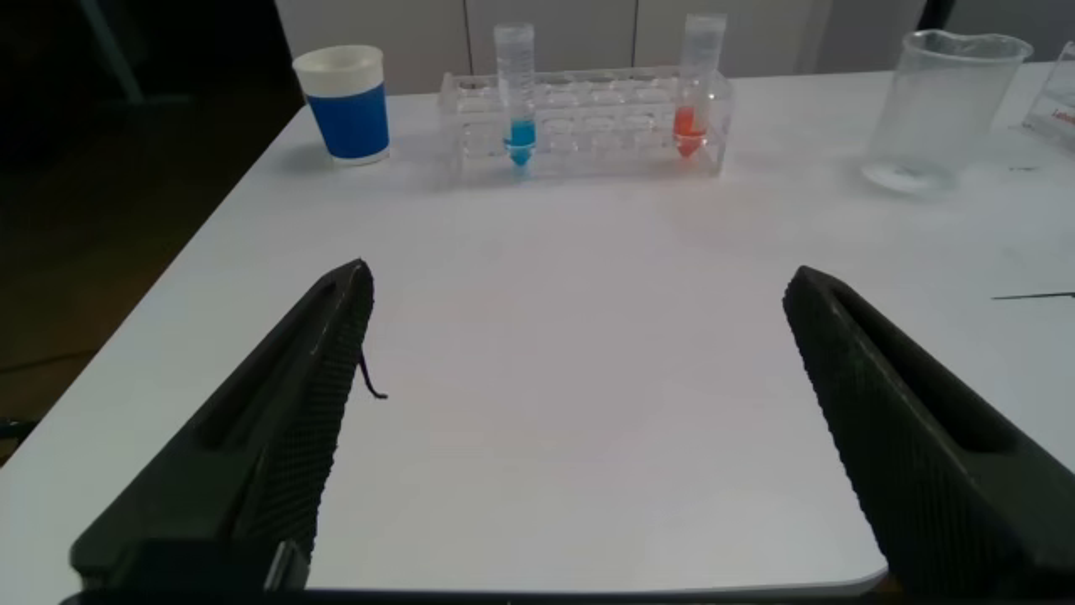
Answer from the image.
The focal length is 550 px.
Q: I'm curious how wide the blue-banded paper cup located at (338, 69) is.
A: 6.4 cm
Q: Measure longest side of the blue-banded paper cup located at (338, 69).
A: 10.3 cm
